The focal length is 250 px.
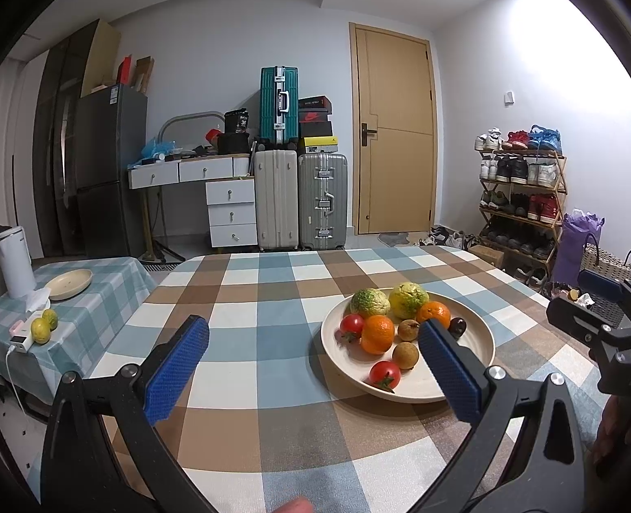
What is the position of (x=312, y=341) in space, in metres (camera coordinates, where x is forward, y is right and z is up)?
(0.283, -0.003, -0.099)

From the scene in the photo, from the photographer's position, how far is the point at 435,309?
26.2 centimetres

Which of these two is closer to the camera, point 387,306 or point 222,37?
point 387,306

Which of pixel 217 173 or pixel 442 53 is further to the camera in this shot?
pixel 442 53

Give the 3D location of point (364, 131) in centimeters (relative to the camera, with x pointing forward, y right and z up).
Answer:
(210.4, 45.8, 115.6)

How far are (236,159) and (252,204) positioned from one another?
1.132 feet

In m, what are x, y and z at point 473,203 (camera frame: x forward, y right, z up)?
(1.957, 1.469, 0.476)

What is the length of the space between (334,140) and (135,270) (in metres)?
1.59

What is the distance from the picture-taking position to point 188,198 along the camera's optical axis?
1971mm

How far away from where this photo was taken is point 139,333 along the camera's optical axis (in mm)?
263

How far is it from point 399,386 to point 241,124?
1780 mm

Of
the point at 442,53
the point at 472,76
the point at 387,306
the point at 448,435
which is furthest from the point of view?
the point at 442,53

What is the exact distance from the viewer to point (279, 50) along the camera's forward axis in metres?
1.69

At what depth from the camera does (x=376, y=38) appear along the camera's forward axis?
176.3 centimetres

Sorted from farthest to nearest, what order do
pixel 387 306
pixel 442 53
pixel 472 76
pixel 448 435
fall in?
pixel 442 53
pixel 472 76
pixel 387 306
pixel 448 435

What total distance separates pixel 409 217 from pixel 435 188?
449 mm

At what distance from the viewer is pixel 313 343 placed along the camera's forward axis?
278 mm

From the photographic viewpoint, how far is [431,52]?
186.5cm

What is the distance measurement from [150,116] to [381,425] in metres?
2.58

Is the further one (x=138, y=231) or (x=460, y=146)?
(x=460, y=146)

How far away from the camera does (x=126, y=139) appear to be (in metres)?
1.38

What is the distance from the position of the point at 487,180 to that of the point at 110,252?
9.654 feet

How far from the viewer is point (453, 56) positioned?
64.74 inches
